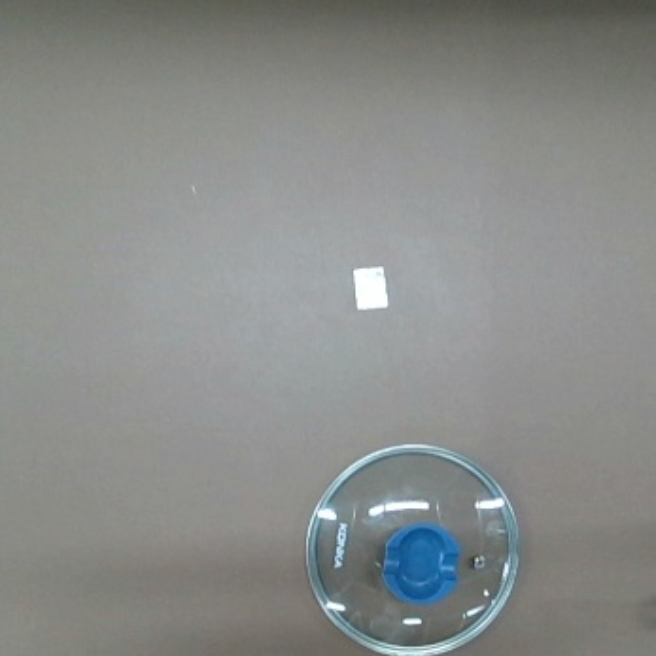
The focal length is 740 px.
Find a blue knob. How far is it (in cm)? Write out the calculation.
Position in the image: (422, 552)
Edges: (416, 603), (425, 525)
Span in the image = √((425 − 416)² + (603 − 525)²) = 79 px
True span ≈ 6.1 cm
Distance = focal length × true span ÷ span in the image = 740 × 6.1 ÷ 79 = 57.1 cm
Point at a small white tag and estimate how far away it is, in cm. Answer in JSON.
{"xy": [367, 278], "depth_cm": 58.3}
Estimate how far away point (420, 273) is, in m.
0.584
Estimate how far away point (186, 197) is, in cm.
57.6
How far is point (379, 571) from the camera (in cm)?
59.4
